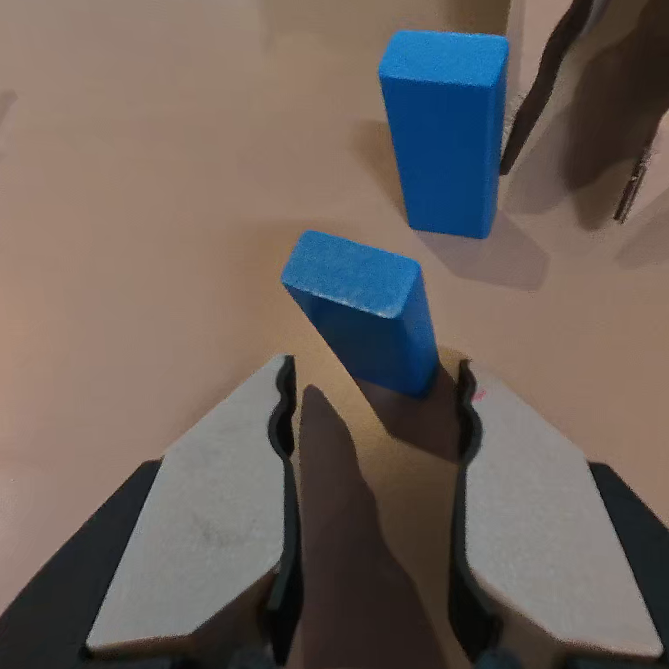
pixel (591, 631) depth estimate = 0.055 m
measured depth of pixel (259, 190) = 0.206 m
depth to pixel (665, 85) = 0.173 m
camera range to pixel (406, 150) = 0.146 m
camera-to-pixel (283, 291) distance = 0.184 m
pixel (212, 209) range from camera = 0.208 m
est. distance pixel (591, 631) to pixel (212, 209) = 0.194 m
